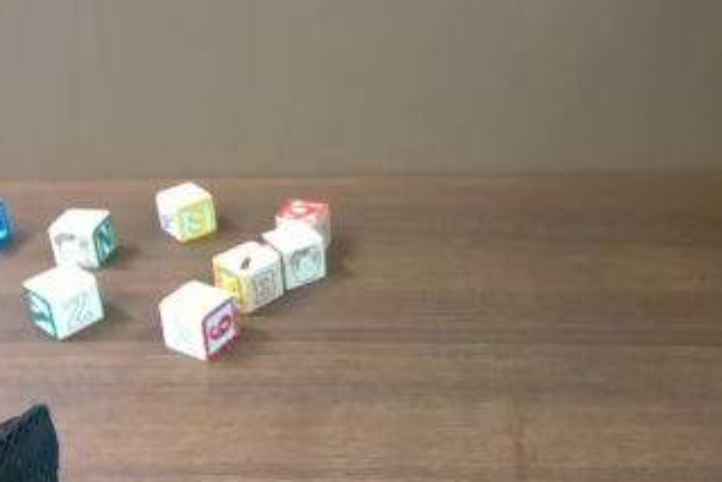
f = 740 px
How wide do my fingers need to spread to hold the cream cube @ 64,299? Give it in centimetres. Answer: about 3.9cm
depth of the cream cube @ 64,299
Give it in centimetres. Answer: about 42.4cm
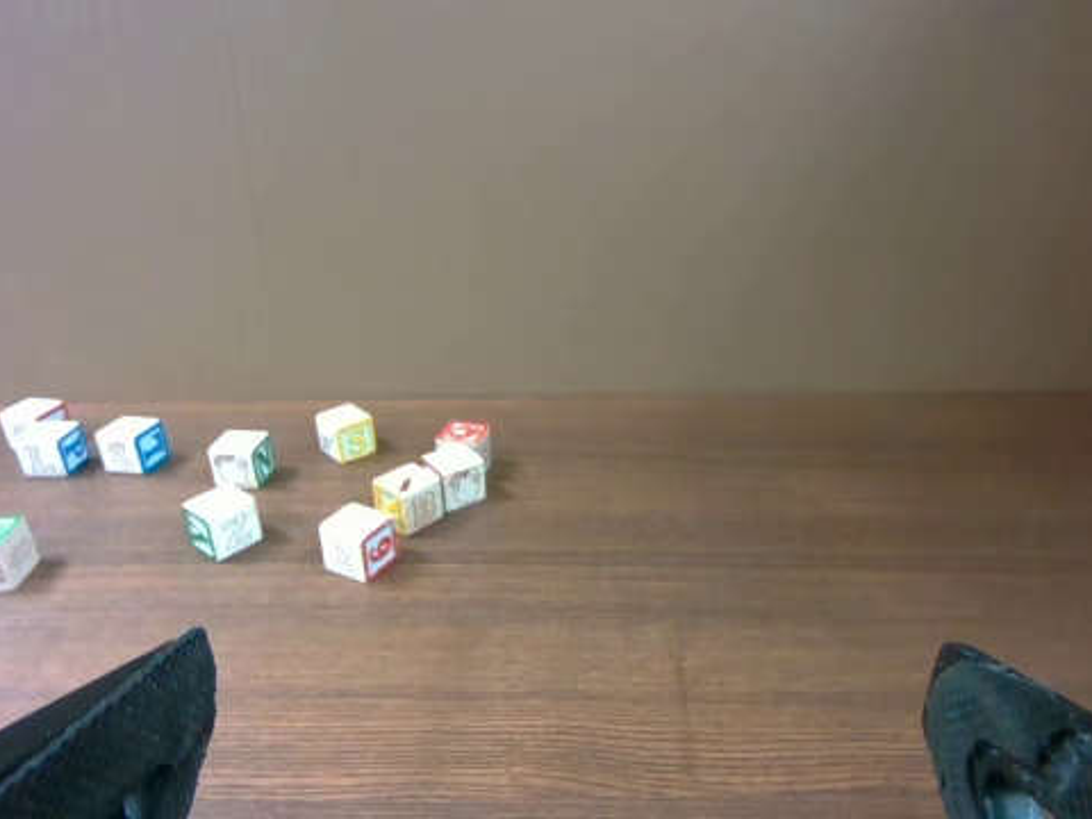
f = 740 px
depth of the cream cube @ 221,515
Give it in centimetres. Answer: about 42.4cm
